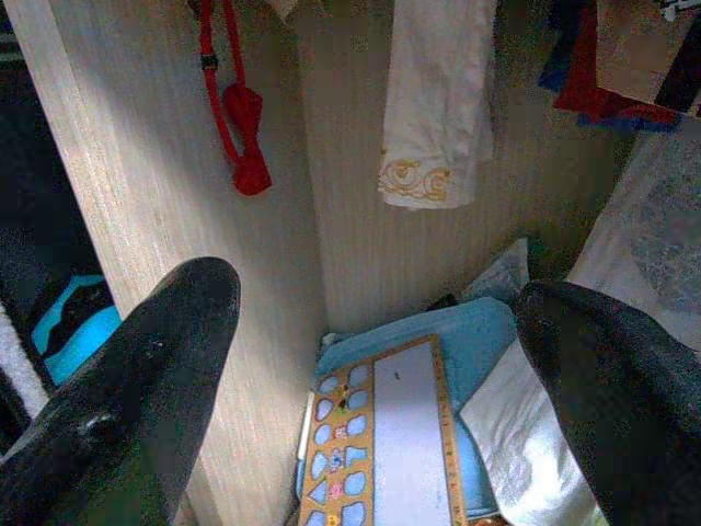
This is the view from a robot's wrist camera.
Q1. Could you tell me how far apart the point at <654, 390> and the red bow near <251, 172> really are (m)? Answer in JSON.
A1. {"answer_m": 0.37}

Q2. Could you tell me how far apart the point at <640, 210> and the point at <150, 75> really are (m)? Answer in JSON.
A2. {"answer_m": 0.39}

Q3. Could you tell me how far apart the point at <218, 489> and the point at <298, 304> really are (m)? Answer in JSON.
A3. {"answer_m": 0.24}

